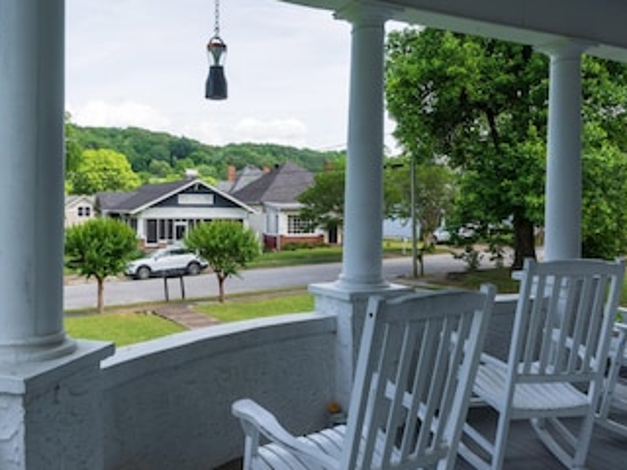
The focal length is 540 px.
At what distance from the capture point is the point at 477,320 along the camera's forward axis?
181 cm

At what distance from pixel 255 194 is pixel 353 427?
1618 cm

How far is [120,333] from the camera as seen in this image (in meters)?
7.16

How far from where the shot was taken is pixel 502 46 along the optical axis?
9.01 metres

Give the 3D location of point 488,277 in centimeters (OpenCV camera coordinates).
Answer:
(327, 79, 1071)

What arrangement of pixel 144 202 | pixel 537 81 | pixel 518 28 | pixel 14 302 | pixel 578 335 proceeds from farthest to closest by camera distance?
pixel 144 202
pixel 537 81
pixel 518 28
pixel 578 335
pixel 14 302

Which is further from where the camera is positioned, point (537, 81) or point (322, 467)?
point (537, 81)

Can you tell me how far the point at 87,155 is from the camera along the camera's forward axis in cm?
1053

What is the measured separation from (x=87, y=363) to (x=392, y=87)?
7999 mm

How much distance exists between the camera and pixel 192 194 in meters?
14.6

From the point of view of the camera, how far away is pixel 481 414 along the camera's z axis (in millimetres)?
3364

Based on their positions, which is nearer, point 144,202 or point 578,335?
point 578,335

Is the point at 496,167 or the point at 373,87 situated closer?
the point at 373,87

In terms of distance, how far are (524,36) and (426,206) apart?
8.75 m

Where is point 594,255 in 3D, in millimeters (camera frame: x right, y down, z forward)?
(4863, 342, 10030)

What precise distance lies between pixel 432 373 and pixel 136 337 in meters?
6.01

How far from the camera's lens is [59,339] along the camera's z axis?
5.33 feet

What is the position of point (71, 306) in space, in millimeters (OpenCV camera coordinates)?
(-4260, 1248, 9063)

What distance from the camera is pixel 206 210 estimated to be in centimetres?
1493

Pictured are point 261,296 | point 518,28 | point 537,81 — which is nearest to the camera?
point 518,28

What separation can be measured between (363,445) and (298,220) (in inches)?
537

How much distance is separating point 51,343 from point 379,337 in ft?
3.23

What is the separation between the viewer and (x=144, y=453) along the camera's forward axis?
2159 mm
